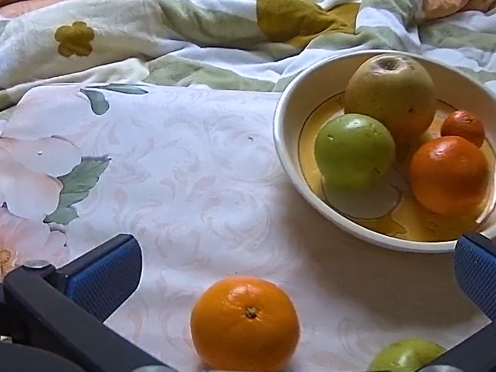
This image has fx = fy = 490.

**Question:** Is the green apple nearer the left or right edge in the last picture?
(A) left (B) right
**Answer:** B

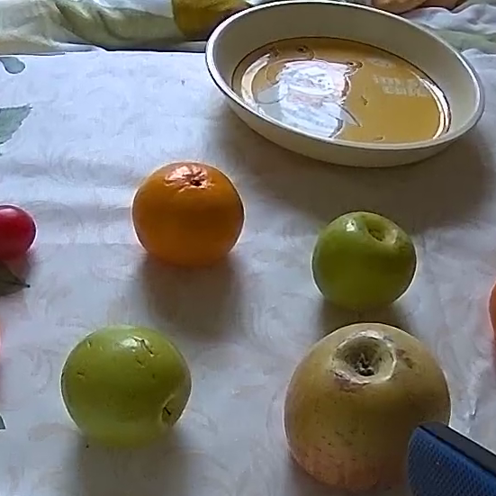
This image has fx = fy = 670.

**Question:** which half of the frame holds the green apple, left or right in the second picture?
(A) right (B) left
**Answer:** B

